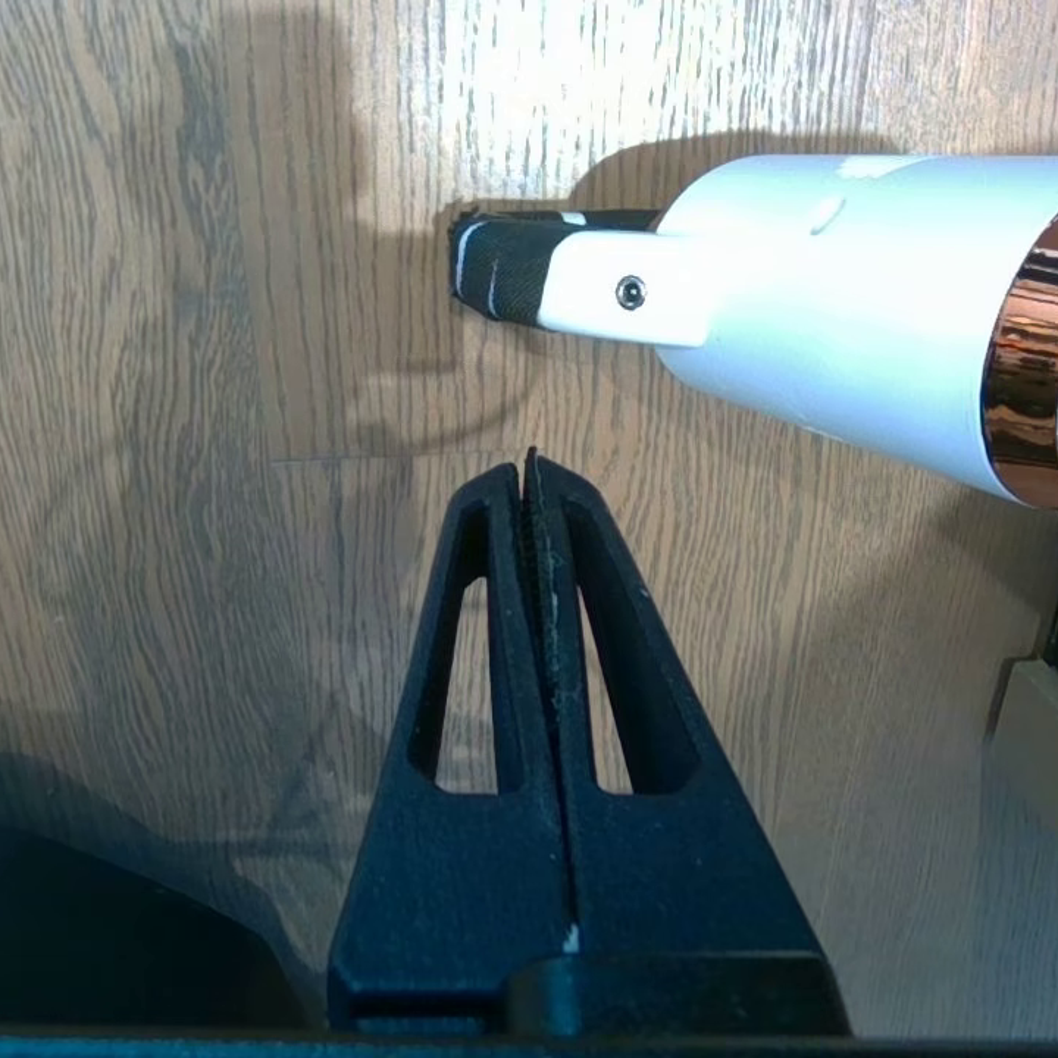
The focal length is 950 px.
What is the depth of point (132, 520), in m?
0.44
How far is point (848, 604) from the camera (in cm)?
45.9
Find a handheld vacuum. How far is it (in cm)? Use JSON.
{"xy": [825, 310], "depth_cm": 22.8}
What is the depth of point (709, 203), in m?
0.27
